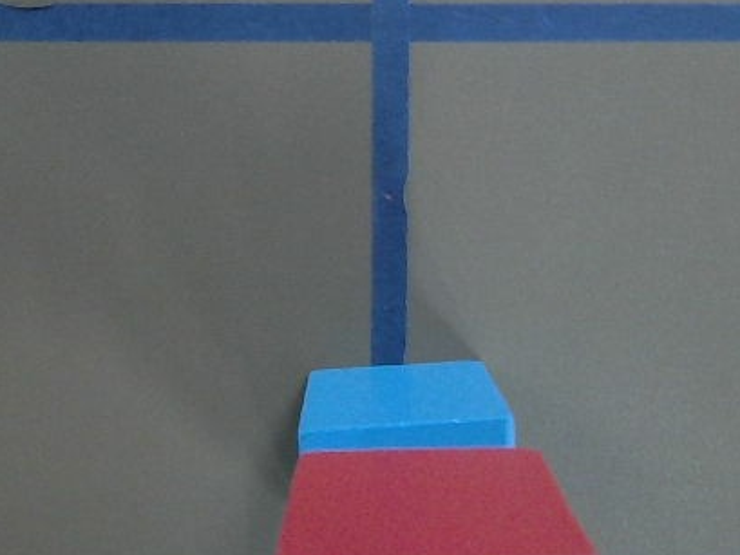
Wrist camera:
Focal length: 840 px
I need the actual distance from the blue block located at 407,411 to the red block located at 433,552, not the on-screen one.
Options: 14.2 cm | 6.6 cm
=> 6.6 cm
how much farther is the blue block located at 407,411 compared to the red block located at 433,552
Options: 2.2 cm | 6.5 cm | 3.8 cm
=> 6.5 cm
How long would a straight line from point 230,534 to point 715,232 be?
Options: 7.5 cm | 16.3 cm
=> 16.3 cm
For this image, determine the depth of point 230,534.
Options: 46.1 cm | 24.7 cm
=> 24.7 cm
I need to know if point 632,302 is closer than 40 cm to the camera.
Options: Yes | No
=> Yes
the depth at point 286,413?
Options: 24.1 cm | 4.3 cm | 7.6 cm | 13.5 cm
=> 24.1 cm
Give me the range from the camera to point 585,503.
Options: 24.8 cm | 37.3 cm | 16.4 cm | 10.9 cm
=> 24.8 cm
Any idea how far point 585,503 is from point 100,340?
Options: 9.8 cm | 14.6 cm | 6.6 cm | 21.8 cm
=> 14.6 cm
